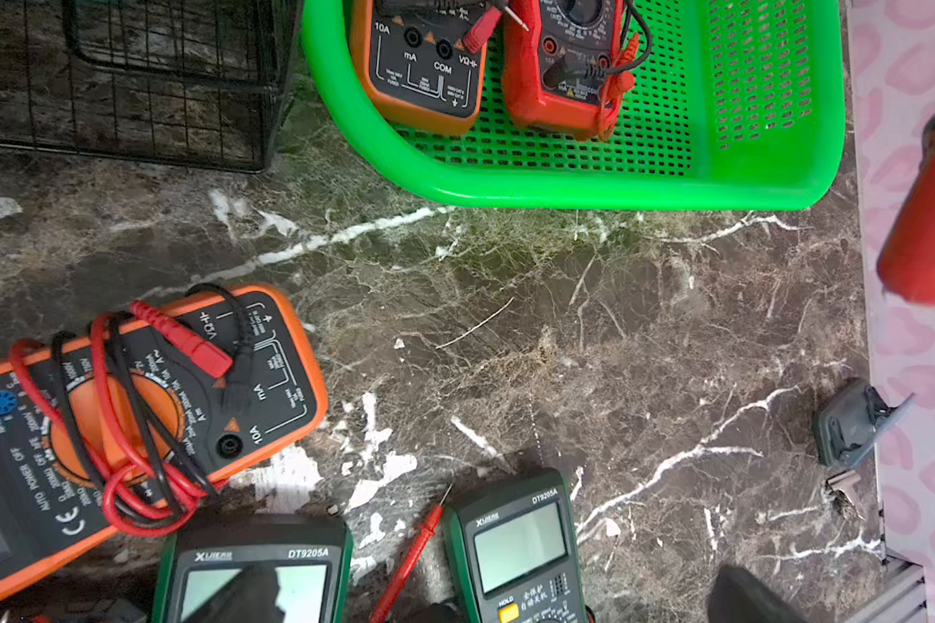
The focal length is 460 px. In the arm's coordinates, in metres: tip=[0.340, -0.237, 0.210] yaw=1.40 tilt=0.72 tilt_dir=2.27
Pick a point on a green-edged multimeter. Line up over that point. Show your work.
Green-edged multimeter: pixel (294, 544)
Where the gripper would land: (329, 444)
Error right in the image ≈ -0.020 m
Error up in the image ≈ -0.041 m
Image right, in the arm's axes = (cos(yaw), sin(yaw)) = (cos(1.40), sin(1.40)) = (0.170, 0.985)
Image up, in the arm's axes = (-sin(yaw), cos(yaw)) = (-0.985, 0.170)
Move = error right · image right + error up · image up = -0.020 · (0.170, 0.985) + (-0.041) · (-0.985, 0.170) = (0.037, -0.027) m
New position = tip + move = (0.340, -0.237) + (0.037, -0.027) = (0.377, -0.264) m
Length of the move = √(0.037² + (-0.027)²) = 0.046 m
Lined up before moving (within 0.02 m)? 0.046 ≥ 0.02, so no
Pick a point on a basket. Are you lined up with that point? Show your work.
Basket: pixel (728, 137)
Where the gripper would land: (329, 444)
Error right in the image ≈ 0.311 m
Error up in the image ≈ 0.222 m
Image right, in the arm's axes = (cos(yaw), sin(yaw)) = (cos(1.40), sin(1.40)) = (0.170, 0.985)
Image up, in the arm's axes = (-sin(yaw), cos(yaw)) = (-0.985, 0.170)
Move = error right · image right + error up · image up = 0.311 · (0.170, 0.985) + 0.222 · (-0.985, 0.170) = (-0.166, 0.344) m
New position = tip + move = (0.340, -0.237) + (-0.166, 0.344) = (0.174, 0.107) m
Length of the move = √((-0.166)² + 0.344²) = 0.382 m
Lined up (within 0.02 m)? 0.382 ≥ 0.02, so no
